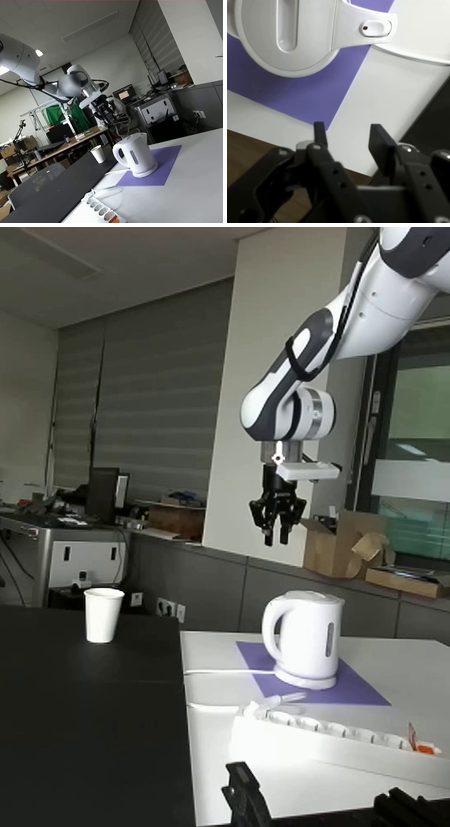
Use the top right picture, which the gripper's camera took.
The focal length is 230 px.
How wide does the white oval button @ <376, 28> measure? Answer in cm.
1.7
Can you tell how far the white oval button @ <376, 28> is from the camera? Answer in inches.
9.5
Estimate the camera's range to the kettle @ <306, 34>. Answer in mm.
242
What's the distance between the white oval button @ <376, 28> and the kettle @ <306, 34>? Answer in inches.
3.0
